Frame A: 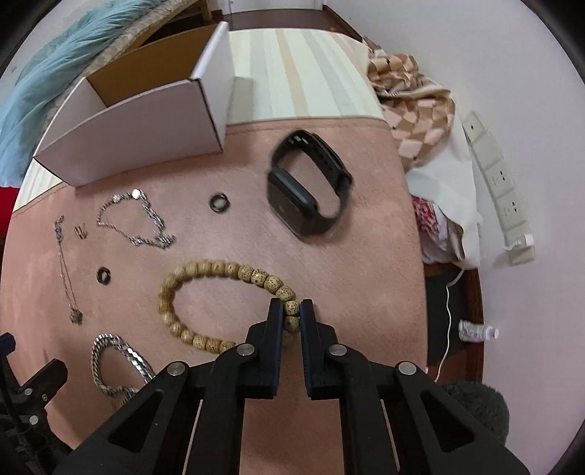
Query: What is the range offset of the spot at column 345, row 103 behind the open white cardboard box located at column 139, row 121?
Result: 7.1 cm.
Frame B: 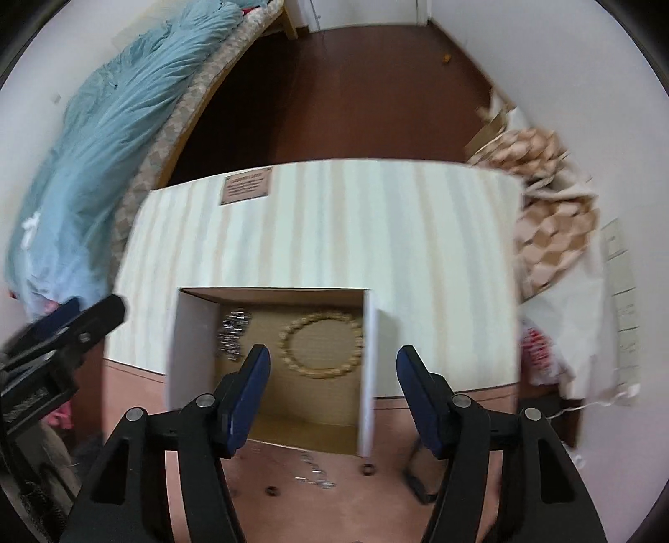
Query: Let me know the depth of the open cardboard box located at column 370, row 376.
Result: 16.1 cm.
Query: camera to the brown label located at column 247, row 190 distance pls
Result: 31.2 cm.
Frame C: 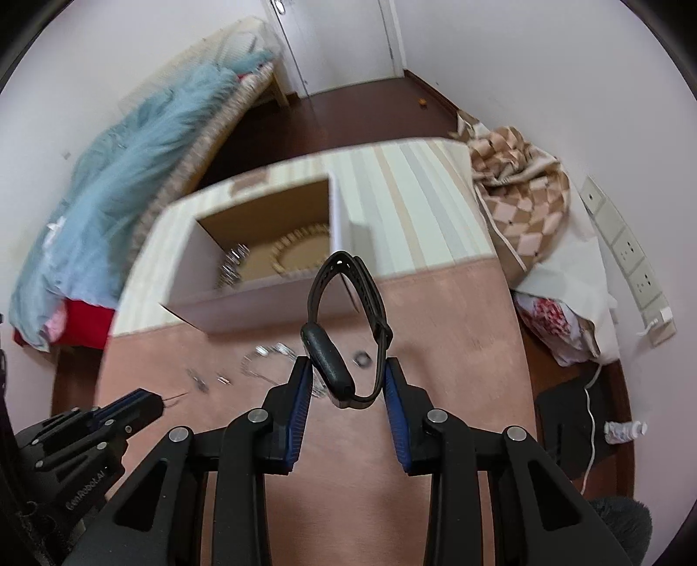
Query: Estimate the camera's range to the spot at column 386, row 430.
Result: 19.0 cm.
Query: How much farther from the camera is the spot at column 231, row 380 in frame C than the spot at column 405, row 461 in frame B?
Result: 4.4 cm.
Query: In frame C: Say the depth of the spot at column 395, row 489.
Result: 16.4 cm.
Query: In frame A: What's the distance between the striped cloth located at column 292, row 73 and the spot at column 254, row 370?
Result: 25.9 cm.
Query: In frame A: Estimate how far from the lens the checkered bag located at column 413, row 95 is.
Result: 46.6 cm.
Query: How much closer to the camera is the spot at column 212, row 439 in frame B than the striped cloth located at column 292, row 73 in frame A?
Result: 12.8 cm.
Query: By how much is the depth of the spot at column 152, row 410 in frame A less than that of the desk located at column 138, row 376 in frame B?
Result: 22.8 cm.
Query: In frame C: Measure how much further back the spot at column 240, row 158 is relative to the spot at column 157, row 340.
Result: 116.0 cm.
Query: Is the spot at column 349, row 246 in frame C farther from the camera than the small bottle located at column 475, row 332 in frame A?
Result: No.
